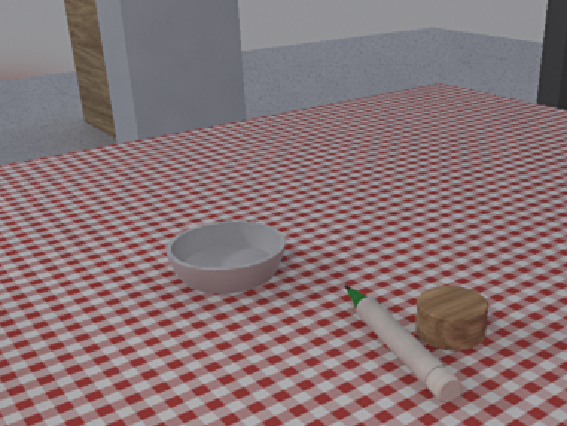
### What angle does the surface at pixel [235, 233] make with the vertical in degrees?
about 17°

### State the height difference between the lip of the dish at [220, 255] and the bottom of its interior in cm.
about 1.8 cm

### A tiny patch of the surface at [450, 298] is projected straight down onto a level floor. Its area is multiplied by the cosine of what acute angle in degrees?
about 0°

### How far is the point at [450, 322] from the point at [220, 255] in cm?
about 20.6 cm

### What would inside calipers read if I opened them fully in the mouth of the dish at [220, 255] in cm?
about 8.1 cm

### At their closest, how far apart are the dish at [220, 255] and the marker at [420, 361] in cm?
about 5.5 cm

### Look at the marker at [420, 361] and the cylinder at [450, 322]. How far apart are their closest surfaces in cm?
about 1.0 cm

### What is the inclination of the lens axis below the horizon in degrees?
about 22°

